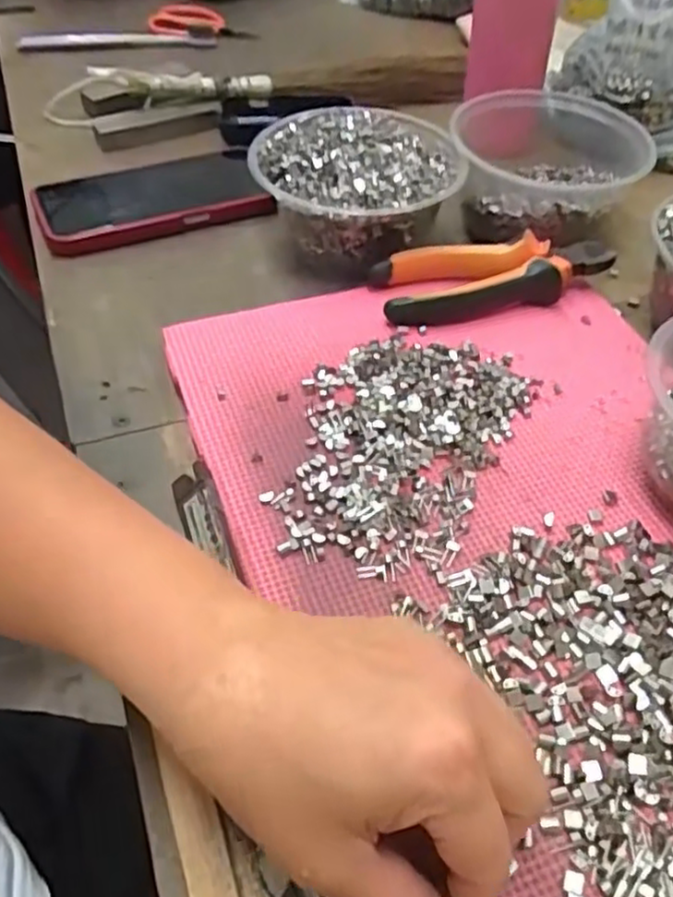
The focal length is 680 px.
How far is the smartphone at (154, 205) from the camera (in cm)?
48.9
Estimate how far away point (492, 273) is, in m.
0.407
